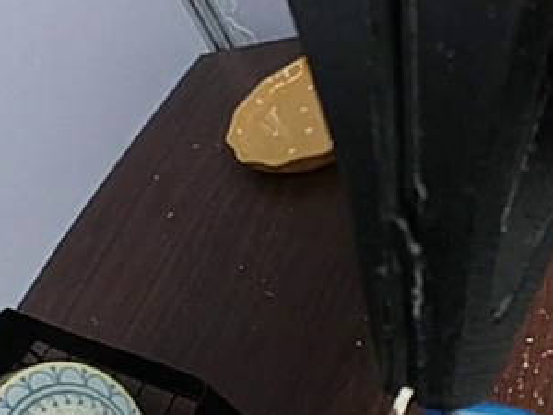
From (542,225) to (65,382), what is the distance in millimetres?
386

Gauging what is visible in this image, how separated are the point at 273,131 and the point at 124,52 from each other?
290 millimetres

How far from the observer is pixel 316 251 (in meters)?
0.510

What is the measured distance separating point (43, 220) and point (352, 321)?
43.1 cm

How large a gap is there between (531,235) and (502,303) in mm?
13

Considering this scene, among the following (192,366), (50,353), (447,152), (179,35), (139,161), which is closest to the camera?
(447,152)

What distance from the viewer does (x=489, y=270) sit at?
8.0cm

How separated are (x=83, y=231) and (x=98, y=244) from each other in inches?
1.81

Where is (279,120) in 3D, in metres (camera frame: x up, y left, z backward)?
(0.093, -0.003, -0.663)

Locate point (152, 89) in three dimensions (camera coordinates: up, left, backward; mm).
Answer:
(164, 177, -854)

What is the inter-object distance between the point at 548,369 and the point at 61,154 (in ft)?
1.966

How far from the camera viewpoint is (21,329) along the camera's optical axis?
0.541m

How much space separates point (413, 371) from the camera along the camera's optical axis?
0.280ft

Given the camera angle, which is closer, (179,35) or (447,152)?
(447,152)

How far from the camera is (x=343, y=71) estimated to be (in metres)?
0.084

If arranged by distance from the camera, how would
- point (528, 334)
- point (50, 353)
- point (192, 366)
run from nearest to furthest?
point (528, 334), point (192, 366), point (50, 353)

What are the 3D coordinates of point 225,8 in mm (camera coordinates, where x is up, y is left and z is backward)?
(303, 82, -917)

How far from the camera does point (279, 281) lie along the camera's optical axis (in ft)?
1.658

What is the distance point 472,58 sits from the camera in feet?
0.227

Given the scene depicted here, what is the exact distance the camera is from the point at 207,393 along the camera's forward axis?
35.7cm

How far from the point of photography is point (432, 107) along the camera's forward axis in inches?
2.93

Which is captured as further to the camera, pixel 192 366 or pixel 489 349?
pixel 192 366

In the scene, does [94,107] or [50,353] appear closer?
[50,353]
